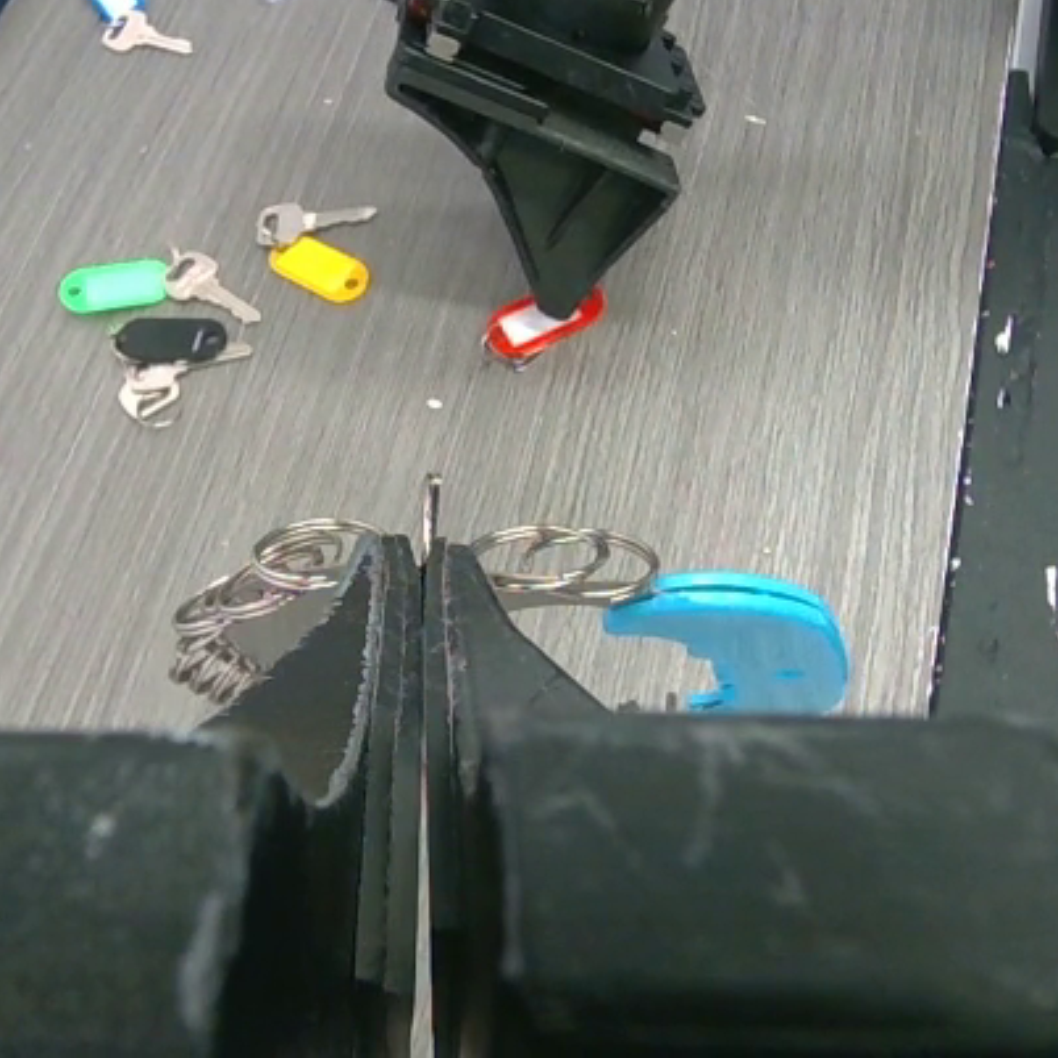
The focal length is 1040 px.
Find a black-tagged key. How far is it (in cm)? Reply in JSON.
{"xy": [156, 340], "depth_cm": 43.0}
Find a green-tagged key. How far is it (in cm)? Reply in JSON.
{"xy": [103, 288], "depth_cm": 44.2}
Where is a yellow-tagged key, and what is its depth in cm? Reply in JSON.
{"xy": [314, 267], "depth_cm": 43.4}
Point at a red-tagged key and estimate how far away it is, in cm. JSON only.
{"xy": [519, 335], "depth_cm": 40.1}
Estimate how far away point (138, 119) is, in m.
0.497
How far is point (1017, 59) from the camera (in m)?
0.428
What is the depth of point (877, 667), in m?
0.332
